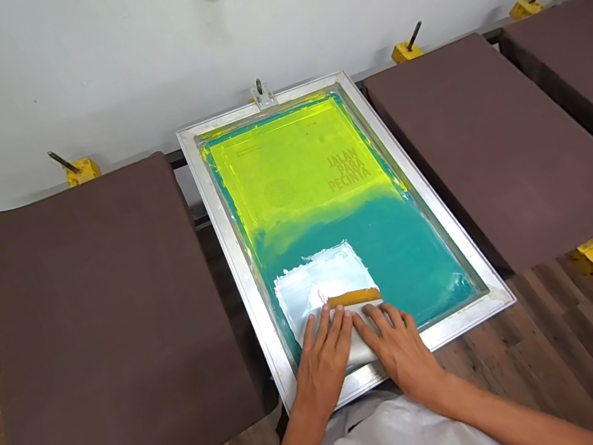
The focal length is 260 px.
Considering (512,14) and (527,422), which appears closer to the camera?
(527,422)

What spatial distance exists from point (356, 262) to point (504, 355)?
4.225ft

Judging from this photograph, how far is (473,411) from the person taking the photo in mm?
327

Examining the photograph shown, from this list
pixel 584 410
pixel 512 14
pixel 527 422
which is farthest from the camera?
pixel 584 410

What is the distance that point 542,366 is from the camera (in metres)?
1.243

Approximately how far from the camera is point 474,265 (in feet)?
1.680

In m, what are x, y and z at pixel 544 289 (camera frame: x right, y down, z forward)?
(1.310, 0.353, 1.353)

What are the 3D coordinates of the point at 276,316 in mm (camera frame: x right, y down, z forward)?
(-39, 183, 500)

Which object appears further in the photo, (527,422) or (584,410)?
(584,410)

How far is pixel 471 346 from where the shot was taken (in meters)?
1.253

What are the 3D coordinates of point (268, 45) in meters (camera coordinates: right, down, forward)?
(-0.078, -0.502, 0.727)

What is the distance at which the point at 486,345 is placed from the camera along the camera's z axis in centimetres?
125.2

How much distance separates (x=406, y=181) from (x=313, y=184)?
21.1 cm

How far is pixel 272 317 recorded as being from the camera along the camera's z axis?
1.630 ft

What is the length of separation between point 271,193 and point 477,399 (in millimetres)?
491

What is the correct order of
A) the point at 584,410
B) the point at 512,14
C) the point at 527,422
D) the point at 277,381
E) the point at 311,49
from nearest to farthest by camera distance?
the point at 527,422
the point at 277,381
the point at 311,49
the point at 512,14
the point at 584,410

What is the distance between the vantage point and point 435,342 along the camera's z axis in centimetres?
46.3

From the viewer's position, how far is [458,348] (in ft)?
4.080

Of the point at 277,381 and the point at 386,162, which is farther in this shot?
the point at 386,162

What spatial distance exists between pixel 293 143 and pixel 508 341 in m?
1.477

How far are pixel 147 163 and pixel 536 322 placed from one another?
72.03 inches

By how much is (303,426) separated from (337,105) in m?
0.686

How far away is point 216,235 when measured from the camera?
530mm
